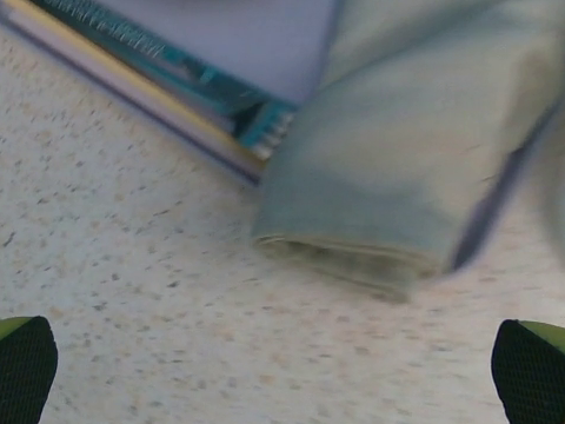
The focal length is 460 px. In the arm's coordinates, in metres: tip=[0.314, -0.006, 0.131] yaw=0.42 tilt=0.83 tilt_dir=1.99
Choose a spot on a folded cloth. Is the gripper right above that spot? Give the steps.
Folded cloth: pixel (419, 153)
Spot straight below the gripper: (273, 346)
Error right in the picture: about 0.062 m
Error up in the picture: about 0.077 m
Picture right, in the arm's axes = (cos(yaw), sin(yaw)) = (cos(0.42), sin(0.42)) = (0.913, 0.408)
Picture up, in the arm's axes = (-sin(yaw), cos(yaw)) = (-0.408, 0.913)
Move = error right * picture right + error up * picture up = 0.062 * (0.913, 0.408) + 0.077 * (-0.408, 0.913) = (0.025, 0.096) m
New position = tip + move = (0.314, -0.006) + (0.025, 0.096) = (0.339, 0.090) m
Length of the move = sqrt(0.025^2 + 0.096^2) = 0.099 m
Lined up (within 0.02 m)? 0.099 >= 0.02, so no
